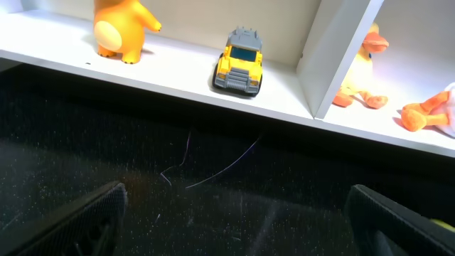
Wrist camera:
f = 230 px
<question>Please provide the camera-relative position of the soft duck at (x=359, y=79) as an (x, y, z) triple in millimetres, using the convention x right, y down, z forward.</question>
<answer>[201, -72, 336]</answer>
<question>With the camera at the origin and axes x right, y down, z forward, what are the coordinates of the truck in millimetres?</question>
<answer>[18, -63, 270]</answer>
<question>What would the coordinates of the orange toy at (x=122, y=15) be in the camera's reference frame (x right, y down, z forward), in millimetres?</question>
<answer>[-125, -142, 286]</answer>
